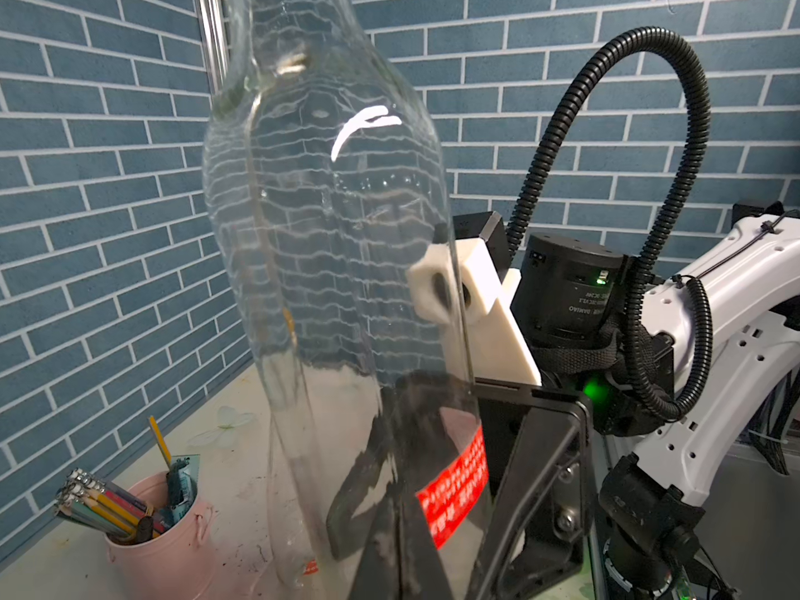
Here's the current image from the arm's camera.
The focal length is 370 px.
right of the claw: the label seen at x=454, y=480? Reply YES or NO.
YES
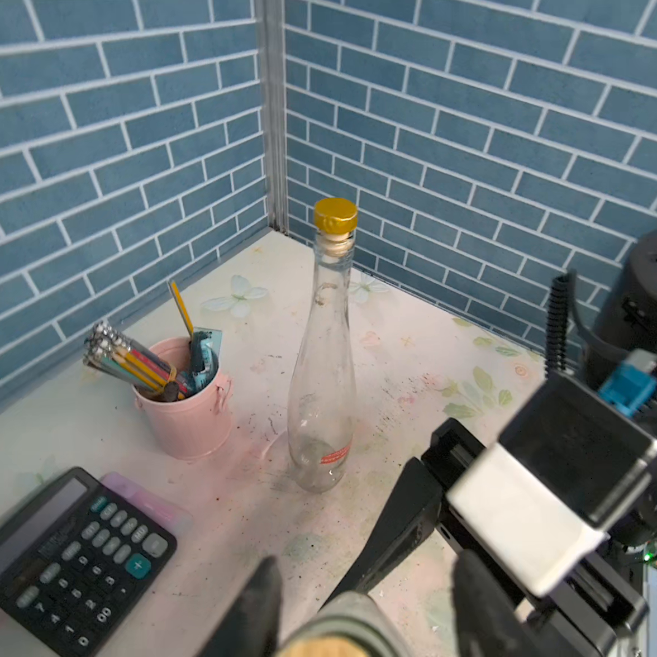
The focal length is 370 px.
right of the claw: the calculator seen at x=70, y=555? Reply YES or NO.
NO
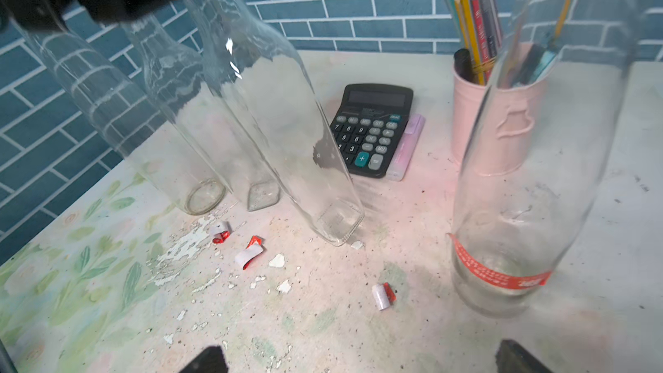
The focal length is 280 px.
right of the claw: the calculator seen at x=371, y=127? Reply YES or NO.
YES
